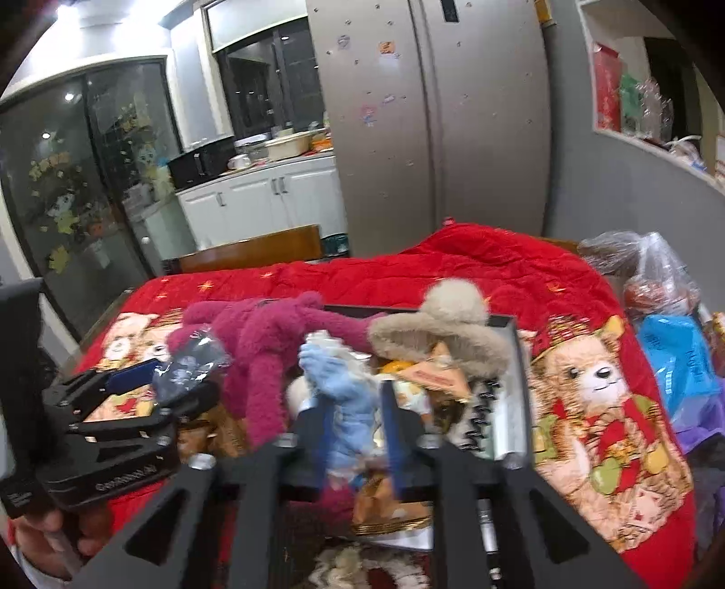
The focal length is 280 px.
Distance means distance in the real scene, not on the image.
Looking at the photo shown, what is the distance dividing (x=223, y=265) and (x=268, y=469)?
2.074 ft

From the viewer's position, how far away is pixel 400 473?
6.4 cm

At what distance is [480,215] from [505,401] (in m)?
1.041

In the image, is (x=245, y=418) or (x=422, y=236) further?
(x=422, y=236)

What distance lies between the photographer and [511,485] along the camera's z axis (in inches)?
2.02

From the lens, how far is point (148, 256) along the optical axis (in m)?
1.563

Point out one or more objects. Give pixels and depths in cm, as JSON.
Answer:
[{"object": "blue scarf", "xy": [348, 408], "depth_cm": 10.6}]

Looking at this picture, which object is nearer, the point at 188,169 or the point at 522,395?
the point at 522,395

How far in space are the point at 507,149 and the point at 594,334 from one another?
93.6 centimetres

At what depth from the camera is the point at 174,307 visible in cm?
41.9

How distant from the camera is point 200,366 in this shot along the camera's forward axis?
14.6cm

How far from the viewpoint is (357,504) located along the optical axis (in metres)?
0.149

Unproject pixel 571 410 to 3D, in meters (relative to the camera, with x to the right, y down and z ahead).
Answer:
(0.198, 0.090, 0.189)

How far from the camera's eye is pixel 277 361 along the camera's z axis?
206 millimetres

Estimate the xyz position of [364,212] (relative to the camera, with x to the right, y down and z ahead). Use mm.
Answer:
(31, -431, 1146)

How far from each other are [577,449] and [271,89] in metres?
2.333

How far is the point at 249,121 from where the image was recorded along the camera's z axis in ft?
5.445

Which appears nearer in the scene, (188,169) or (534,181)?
(534,181)
